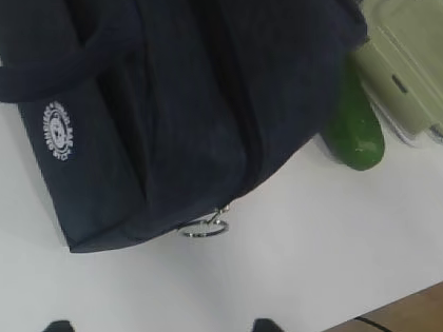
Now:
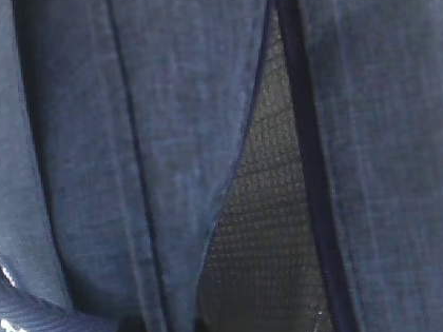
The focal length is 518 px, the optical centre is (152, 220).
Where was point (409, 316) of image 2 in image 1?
out of view
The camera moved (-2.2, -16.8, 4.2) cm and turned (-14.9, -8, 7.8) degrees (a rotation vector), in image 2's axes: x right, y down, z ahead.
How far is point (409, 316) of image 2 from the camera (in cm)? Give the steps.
Same point in image 1: out of view, so can't triangulate
Depth by eye ≈ 11.4 cm
